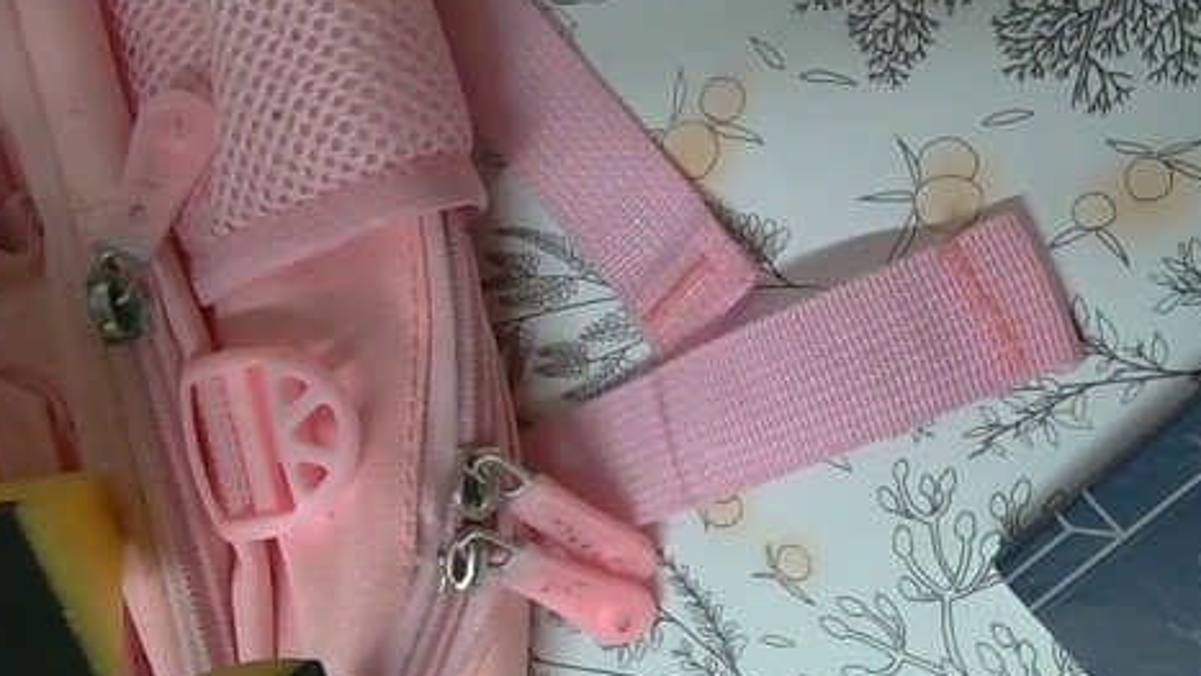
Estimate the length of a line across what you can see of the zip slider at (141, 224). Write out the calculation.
Physical span ≈ 4.6 cm
Edges: (101, 331), (191, 94)
Span in pixels = √((191 − 101)² + (331 − 94)²) = 254 px
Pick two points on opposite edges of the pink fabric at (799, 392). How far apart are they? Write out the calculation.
Physical span ≈ 2.6 cm
Edges: (769, 318), (825, 456)
Span in pixels = √((825 − 769)² + (456 − 318)²) = 149 px
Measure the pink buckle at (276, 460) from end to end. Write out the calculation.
Physical span ≈ 3.1 cm
Edges: (258, 350), (288, 531)
Span in pixels = √((288 − 258)² + (531 − 350)²) = 183 px
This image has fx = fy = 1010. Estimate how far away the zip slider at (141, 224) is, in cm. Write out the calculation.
Depth = focal length × physical span ÷ span in pixels = 1010 × 4.6 ÷ 254 = 18.3 cm
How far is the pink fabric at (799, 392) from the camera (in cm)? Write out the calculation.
Depth = focal length × physical span ÷ span in pixels = 1010 × 2.6 ÷ 149 = 17.6 cm
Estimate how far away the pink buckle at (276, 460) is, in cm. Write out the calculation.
Depth = focal length × physical span ÷ span in pixels = 1010 × 3.1 ÷ 183 = 17.1 cm
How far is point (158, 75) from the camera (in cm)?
18.1
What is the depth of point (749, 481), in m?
0.183
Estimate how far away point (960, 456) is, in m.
0.167
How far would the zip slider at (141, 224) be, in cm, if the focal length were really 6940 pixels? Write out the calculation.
Depth = focal length × physical span ÷ span in pixels = 6940 × 4.6 ÷ 254 = 125.7 cm
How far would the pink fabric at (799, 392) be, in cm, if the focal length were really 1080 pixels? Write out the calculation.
Depth = focal length × physical span ÷ span in pixels = 1080 × 2.6 ÷ 149 = 18.8 cm
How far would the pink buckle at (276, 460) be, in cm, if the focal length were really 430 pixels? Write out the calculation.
Depth = focal length × physical span ÷ span in pixels = 430 × 3.1 ÷ 183 = 7.3 cm
